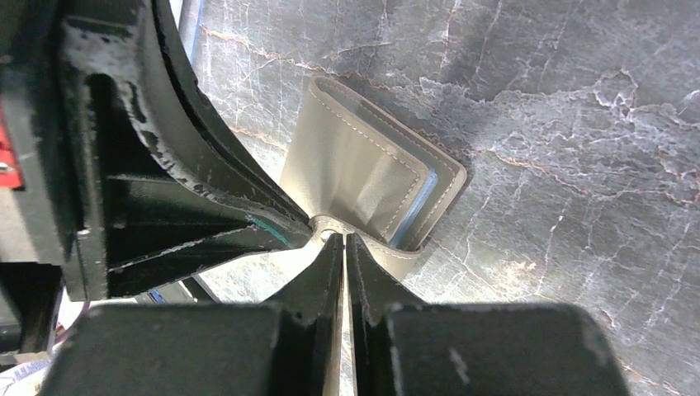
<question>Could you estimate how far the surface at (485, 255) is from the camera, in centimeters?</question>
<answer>roughly 15.1 centimeters</answer>
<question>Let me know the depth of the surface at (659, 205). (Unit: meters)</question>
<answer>roughly 0.111 meters</answer>
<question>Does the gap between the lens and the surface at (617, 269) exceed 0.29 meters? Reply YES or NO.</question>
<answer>NO</answer>
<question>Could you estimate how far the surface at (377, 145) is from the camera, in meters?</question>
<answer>roughly 0.140 meters</answer>
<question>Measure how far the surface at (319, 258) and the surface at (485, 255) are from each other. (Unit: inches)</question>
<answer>roughly 3.1 inches</answer>
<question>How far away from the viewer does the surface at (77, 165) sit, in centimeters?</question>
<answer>roughly 6.6 centimeters</answer>
